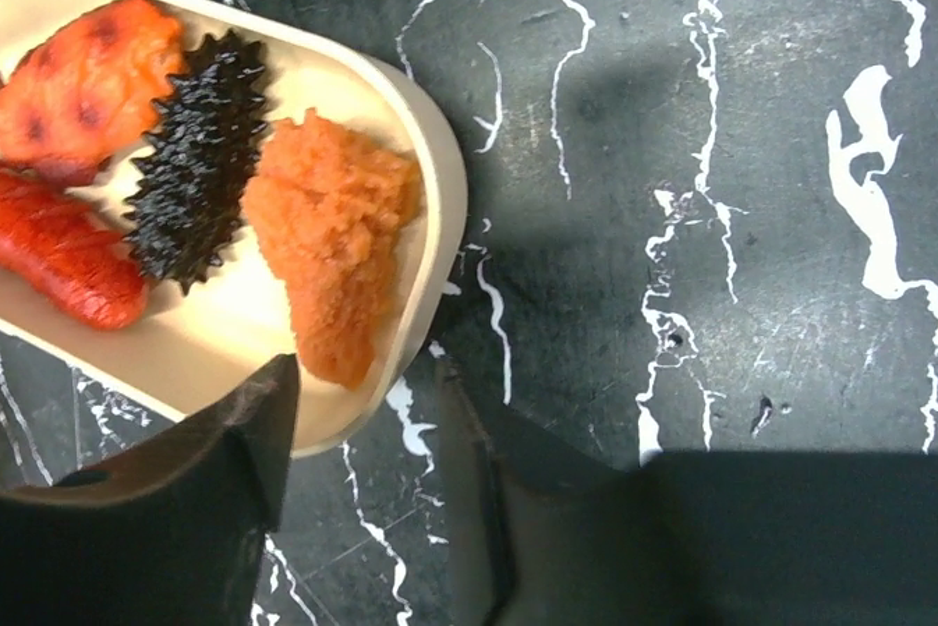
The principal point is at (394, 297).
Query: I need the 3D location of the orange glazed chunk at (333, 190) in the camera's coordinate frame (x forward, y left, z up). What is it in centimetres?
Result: [15.4, 1.5, 2.7]
